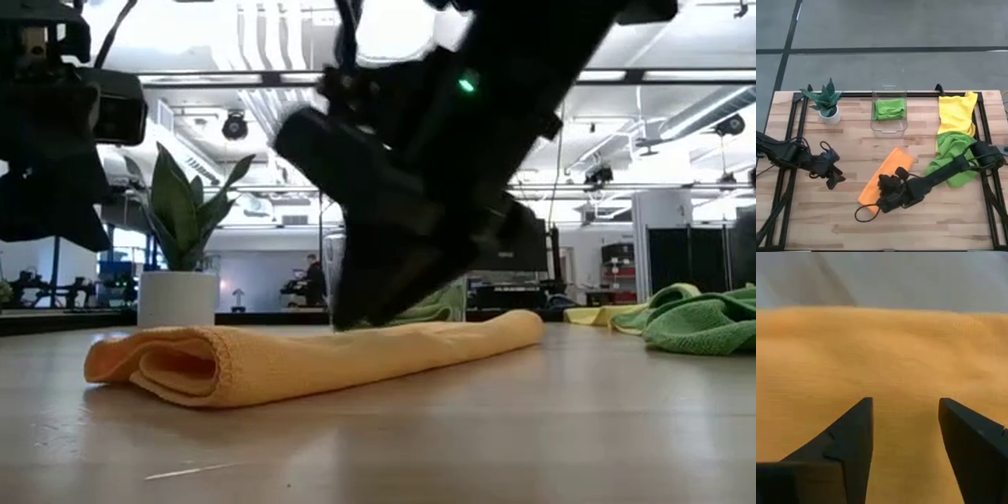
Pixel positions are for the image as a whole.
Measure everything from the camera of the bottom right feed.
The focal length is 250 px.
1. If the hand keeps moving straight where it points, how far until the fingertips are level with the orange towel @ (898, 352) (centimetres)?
Around 3.4 centimetres to go.
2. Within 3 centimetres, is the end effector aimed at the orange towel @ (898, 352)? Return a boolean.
true
